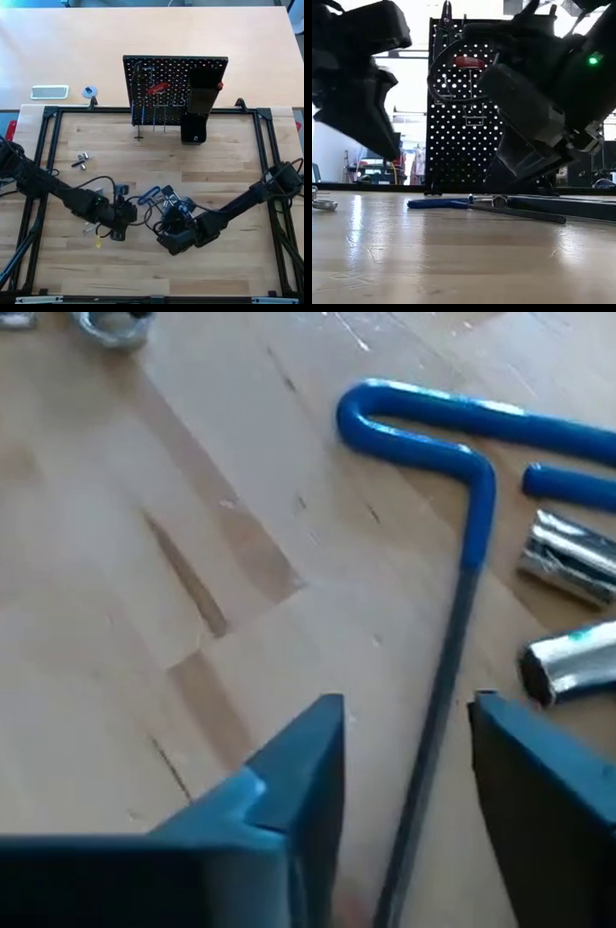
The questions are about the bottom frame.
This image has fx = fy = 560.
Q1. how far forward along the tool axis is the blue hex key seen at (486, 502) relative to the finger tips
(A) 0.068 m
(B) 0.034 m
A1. A

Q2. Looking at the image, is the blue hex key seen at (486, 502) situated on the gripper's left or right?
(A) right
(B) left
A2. A

